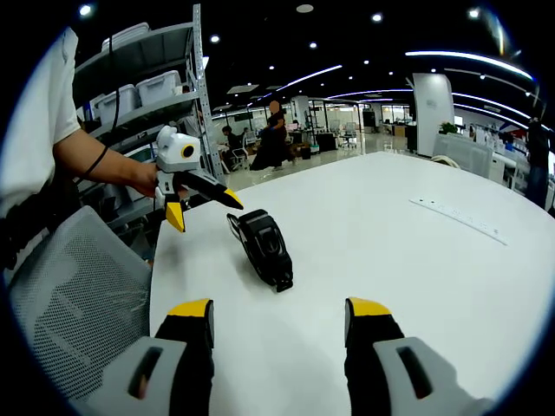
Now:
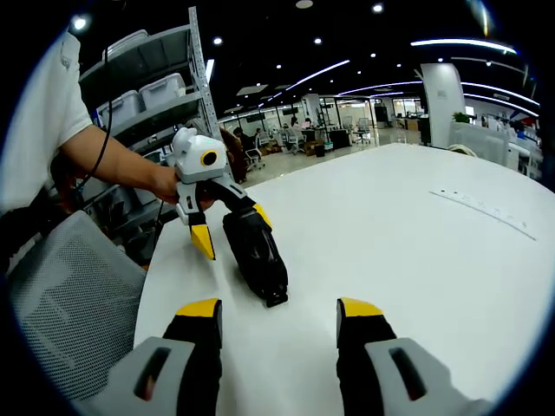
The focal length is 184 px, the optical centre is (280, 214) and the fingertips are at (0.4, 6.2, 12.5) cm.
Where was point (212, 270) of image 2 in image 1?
[218, 265]
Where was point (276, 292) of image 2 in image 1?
[283, 279]
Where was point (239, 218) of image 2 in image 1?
[254, 220]
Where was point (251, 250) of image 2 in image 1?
[267, 245]
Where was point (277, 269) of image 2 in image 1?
[285, 260]
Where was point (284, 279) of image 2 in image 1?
[289, 269]
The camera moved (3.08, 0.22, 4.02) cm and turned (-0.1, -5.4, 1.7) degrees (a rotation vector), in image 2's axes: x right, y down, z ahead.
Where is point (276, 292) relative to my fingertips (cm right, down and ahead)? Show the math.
Match in image 1: (283, 279)
Lens distortion: small
Without the rotation = (283, 279) rotated by (0.1, 5.4, -1.7) degrees = (302, 279)
Disparity in x = 302 - 276 = 26 px
Pixels from centre = 302 - 280 = 22 px
Depth = (focal length · move right - pixels from centre · move ahead) / disparity = (184 · 3.08 - 22 · 4.02) / 26 = (566.72 - 88.44) / 26 = 478.28 / 26 = 18.4 cm
Right of the camera ≈ -0.5 cm
Down from the camera ≈ 8.3 cm
From the fingertips = (right, down, depth) - fingertips = (-0.5, 8.3, 18.4) - (0.4, 6.2, 12.5) = (-0.9, 2.1, 5.9) cm
Would the fingertips close on that exact spot? no
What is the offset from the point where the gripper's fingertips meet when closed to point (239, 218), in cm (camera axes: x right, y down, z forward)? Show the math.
Match in image 1: (254, 220)
Lens distortion: small
Without the rotation = (254, 220) rotated by (0.1, 5.4, -1.7) degrees = (272, 220)
Disparity in x = 272 - 239 = 33 px
Pixels from centre = 272 - 280 = -8 px
Depth = (focal length · move right - pixels from centre · move ahead) / disparity = (184 · 3.08 - (-8) · 4.02) / 33 = (566.72 - (-32.16)) / 33 = 598.88 / 33 = 18.1 cm
Right of the camera = (x - centre x) · depth / focal length = (239 - 280) · 18.1 / 184 = -4.0 cm
Down from the camera = (y - centre y) · depth / focal length = (218 - 214) · 18.1 / 184 = 0.4 cm
From the fingertips = (right, down, depth) - fingertips = (-4.0, 0.4, 18.1) - (0.4, 6.2, 12.5) = (-4.4, -5.8, 5.6) cm
Would the fingertips close on that exact spot? no
